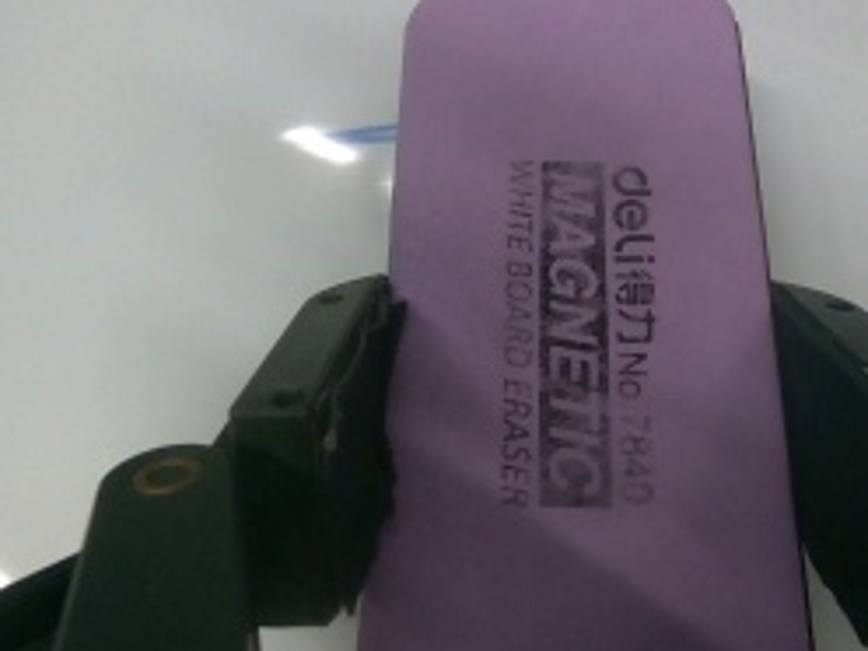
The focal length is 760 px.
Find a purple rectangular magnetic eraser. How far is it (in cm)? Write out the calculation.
Pixel: (586, 589)
Opposite edges: (400, 351), (771, 351)
Apparent size = 771 − 400 = 371 px
Real size ≈ 4.2 cm
Distance from the camera = focal length × real size / apparent size = 760 × 4.2 / 371 = 8.6 cm
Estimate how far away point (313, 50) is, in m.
0.150
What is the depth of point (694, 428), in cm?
8.3
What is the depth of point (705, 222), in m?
0.089
